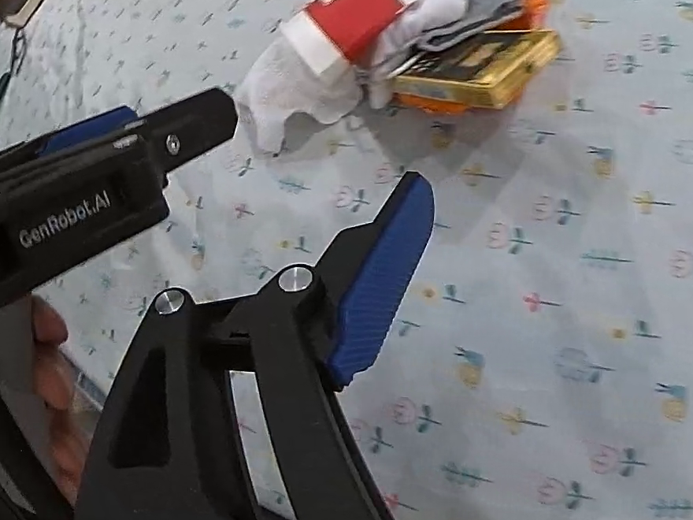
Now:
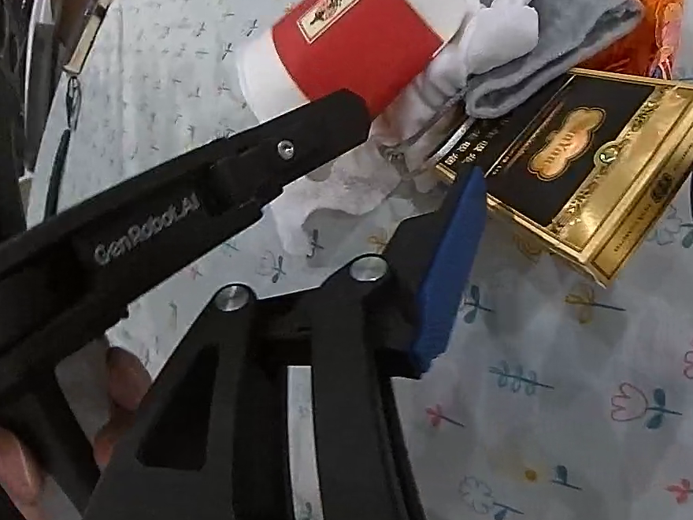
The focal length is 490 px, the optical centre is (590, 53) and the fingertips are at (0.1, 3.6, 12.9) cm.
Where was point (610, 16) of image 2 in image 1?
[506, 6]
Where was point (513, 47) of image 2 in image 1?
[451, 13]
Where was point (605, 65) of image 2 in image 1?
[501, 27]
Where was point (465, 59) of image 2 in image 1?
[422, 16]
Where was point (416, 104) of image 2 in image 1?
[385, 43]
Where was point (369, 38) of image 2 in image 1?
[363, 3]
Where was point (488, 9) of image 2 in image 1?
out of view
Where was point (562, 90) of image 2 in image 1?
[477, 39]
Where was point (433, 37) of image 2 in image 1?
[402, 5]
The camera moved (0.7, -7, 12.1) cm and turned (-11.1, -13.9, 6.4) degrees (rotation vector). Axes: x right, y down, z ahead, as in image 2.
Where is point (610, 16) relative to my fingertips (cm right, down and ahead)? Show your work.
In image 1: (506, 6)
Lens distortion: small
Corrected for the turn = (506, 6) rotated by (11.1, 13.9, -6.4) degrees = (615, -88)
Shift in y = -88 − 16 = -104 px
Pixels from centre = -88 − 53 = -141 px
Depth = (focal length × move down − pixels from centre × move ahead) ÷ shift = (490 × (-7) − (-141) × 12.1) ÷ (-104) = (-3430 − (-1706.1)) ÷ (-104) = -1723.9 ÷ (-104) = 16.6 cm
Right of the camera = (x − centre x) × depth ÷ focal length = (610 − 590) × 16.6 ÷ 490 = 0.7 cm
Down from the camera = (y − centre y) × depth ÷ focal length = (16 − 53) × 16.6 ÷ 490 = -1.3 cm
Offset = (right, down, depth) − fingertips = (0.7, -1.3, 16.6) − (0.1, 3.6, 12.9) = (0.6, -4.9, 3.7) cm
Between the fingers? no
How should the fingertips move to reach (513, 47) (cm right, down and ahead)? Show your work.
In image 1: (451, 13)
Lens distortion: small
Corrected for the turn = (451, 13) rotated by (11.1, 13.9, -6.4) degrees = (562, -73)
Shift in y = -73 − 47 = -120 px
Pixels from centre = -73 − 53 = -126 px
Depth = (focal length × move down − pixels from centre × move ahead) ÷ shift = (490 × (-7) − (-126) × 12.1) ÷ (-120) = (-3430 − (-1524.6)) ÷ (-120) = -1905.4 ÷ (-120) = 15.9 cm
Right of the camera = (x − centre x) × depth ÷ focal length = (513 − 590) × 15.9 ÷ 490 = -2.5 cm
Down from the camera = (y − centre y) × depth ÷ focal length = (47 − 53) × 15.9 ÷ 490 = -0.2 cm
Offset = (right, down, depth) − fingertips = (-2.5, -0.2, 15.9) − (0.1, 3.6, 12.9) = (-2.6, -3.8, 3.0) cm
Between the fingers? no
